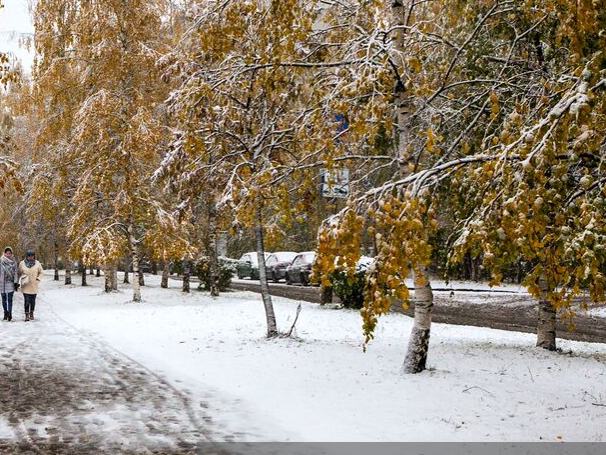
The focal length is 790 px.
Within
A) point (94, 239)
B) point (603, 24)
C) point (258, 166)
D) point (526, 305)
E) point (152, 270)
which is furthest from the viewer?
point (152, 270)

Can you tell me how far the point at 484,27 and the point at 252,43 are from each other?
4.98 meters

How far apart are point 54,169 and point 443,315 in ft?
39.9

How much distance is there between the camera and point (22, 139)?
119ft

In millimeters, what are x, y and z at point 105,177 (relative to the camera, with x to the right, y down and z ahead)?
(-5439, -1366, 21155)

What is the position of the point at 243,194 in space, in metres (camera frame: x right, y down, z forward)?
(-0.87, -0.47, 11.17)

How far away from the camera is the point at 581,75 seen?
5908 millimetres

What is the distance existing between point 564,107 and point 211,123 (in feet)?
26.4

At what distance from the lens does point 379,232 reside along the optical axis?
5879 mm

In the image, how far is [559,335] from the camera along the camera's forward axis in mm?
18251

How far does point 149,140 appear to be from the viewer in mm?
20118

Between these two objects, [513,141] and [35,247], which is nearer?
[513,141]

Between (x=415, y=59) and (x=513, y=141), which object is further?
(x=415, y=59)

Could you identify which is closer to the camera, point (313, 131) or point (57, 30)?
point (313, 131)

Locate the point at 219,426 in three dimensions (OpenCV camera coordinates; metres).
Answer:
(-0.90, 2.09, 8.38)

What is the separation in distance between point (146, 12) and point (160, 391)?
49.4 ft

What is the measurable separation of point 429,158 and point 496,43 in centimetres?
260

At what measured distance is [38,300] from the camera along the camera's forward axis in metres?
27.3

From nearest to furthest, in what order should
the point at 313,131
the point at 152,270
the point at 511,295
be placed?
the point at 313,131
the point at 511,295
the point at 152,270

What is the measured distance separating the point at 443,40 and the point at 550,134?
5.17 meters

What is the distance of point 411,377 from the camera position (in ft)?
35.1

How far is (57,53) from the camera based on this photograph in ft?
73.3

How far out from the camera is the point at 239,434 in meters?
8.06
